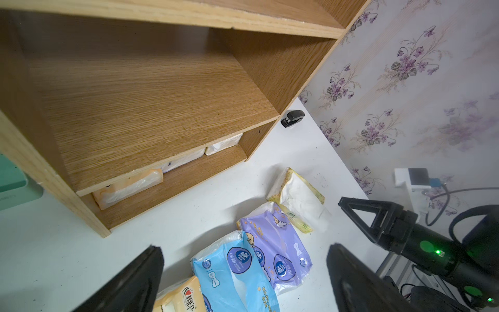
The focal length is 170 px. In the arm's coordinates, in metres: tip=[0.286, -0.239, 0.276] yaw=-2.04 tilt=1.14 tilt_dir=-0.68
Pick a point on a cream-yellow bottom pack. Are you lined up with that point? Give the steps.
Cream-yellow bottom pack: at (181, 298)
Where the gripper would land, going straight down: (181, 276)
Offset right in the picture ≈ -0.003 m
Offset up in the picture ≈ -0.026 m
Picture right, in the arm's axes = (cos(yaw), sin(yaw)) = (cos(-2.04), sin(-2.04)) = (-0.452, -0.892)
Picture up, in the arm's axes = (-sin(yaw), cos(yaw)) = (0.892, -0.452)
Move = offset right * picture right + offset up * picture up = -0.003 * (-0.452, -0.892) + (-0.026) * (0.892, -0.452) = (-0.022, 0.014) m
Goal = tip + move = (0.286, -0.239) + (-0.022, 0.014) = (0.264, -0.225) m
Distance to move = sqrt((-0.022)^2 + 0.014^2) = 0.026 m
Lined up (within 0.02 m)? 0.026 >= 0.02, so no
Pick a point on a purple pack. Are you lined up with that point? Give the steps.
Purple pack: at (281, 254)
Where the gripper would land, going straight down: (181, 276)
Offset right in the picture ≈ 0.166 m
Offset up in the picture ≈ 0.034 m
Picture right, in the arm's axes = (cos(yaw), sin(yaw)) = (cos(-2.04), sin(-2.04)) = (-0.452, -0.892)
Picture up, in the arm's axes = (-sin(yaw), cos(yaw)) = (0.892, -0.452)
Move = offset right * picture right + offset up * picture up = 0.166 * (-0.452, -0.892) + 0.034 * (0.892, -0.452) = (-0.045, -0.163) m
Goal = tip + move = (0.286, -0.239) + (-0.045, -0.163) = (0.241, -0.402) m
Distance to move = sqrt((-0.045)^2 + (-0.163)^2) = 0.169 m
Lined up (within 0.02 m)? 0.169 >= 0.02, so no
